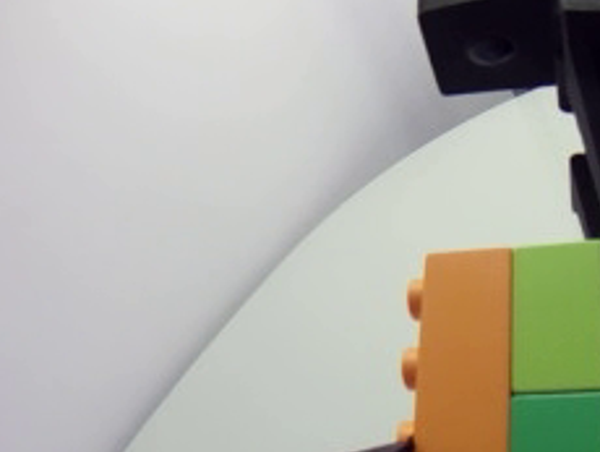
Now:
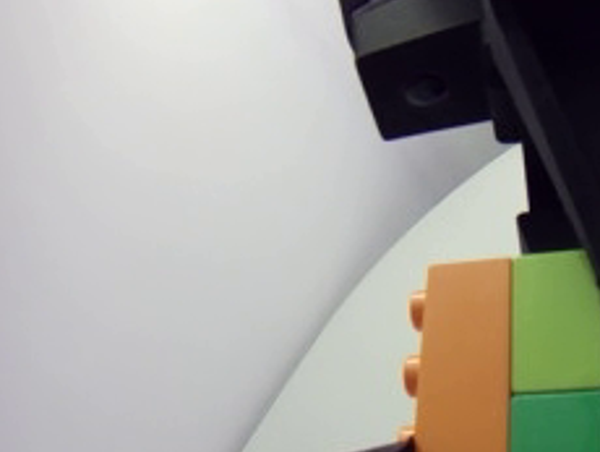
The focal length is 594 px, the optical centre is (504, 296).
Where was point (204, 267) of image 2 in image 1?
[175, 181]
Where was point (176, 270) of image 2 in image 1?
[144, 179]
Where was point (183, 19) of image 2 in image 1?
out of view
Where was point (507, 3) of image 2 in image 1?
moved
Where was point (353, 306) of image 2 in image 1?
[326, 244]
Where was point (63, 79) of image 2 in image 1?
out of view
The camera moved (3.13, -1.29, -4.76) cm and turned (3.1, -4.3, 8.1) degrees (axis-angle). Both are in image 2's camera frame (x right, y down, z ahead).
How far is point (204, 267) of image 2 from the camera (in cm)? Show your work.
In image 1: (175, 181)
Lens distortion: too large to triangulate
Depth ≈ 72.6 cm
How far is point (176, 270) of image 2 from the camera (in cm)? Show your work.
In image 1: (144, 179)
Lens distortion: too large to triangulate
Depth ≈ 69.1 cm
